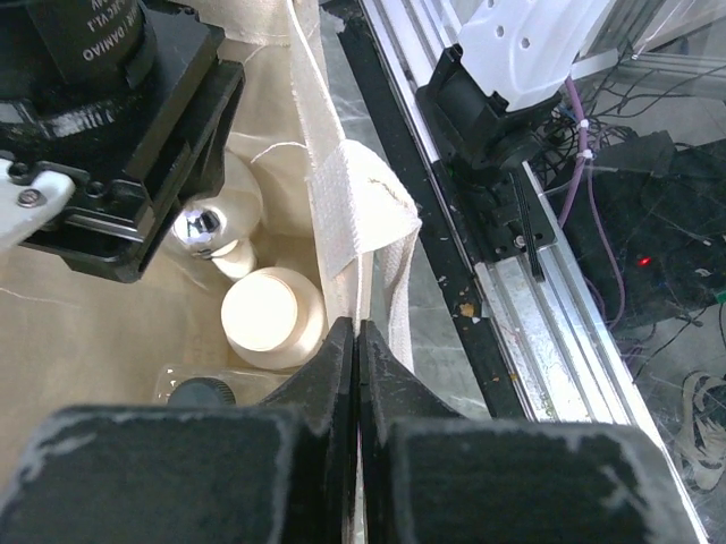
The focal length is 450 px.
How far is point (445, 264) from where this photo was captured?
43.5cm

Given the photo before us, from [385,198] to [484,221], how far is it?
0.306m

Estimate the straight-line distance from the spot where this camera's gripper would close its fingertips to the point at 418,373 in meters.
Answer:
0.268

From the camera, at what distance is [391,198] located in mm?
140

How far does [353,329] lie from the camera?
0.134 m

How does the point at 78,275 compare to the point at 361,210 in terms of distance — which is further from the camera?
the point at 78,275

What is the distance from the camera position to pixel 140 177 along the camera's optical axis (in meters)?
0.127

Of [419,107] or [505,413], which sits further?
[419,107]

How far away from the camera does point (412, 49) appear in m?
0.485

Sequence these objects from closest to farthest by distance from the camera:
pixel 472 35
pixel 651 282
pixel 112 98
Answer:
pixel 112 98, pixel 472 35, pixel 651 282

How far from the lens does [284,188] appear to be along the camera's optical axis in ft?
0.957

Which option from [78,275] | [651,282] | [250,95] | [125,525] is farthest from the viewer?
[651,282]

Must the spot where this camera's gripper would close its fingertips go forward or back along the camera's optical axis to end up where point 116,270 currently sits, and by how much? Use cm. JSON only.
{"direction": "back", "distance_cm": 1.9}

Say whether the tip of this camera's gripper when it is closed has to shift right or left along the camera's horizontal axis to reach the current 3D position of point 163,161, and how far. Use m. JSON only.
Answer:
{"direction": "left", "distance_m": 0.065}

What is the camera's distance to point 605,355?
1.281ft

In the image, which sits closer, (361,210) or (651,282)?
(361,210)

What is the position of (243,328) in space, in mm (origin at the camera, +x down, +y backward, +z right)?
(33, -272, -73)

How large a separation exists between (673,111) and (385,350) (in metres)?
0.996

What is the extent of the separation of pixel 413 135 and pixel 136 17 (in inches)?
14.44

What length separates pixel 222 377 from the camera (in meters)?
0.252

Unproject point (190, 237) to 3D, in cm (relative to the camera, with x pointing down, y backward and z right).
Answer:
(-2.3, -27.0, -10.5)

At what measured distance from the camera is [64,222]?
122 millimetres

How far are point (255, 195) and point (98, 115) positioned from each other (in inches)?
5.94

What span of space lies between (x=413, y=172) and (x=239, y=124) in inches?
10.03

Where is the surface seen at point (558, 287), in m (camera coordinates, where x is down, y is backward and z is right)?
(0.011, -0.406, 0.180)

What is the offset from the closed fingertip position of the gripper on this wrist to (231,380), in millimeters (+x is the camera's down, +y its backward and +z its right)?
(41, -102, -75)

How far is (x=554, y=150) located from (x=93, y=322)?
44.1 cm
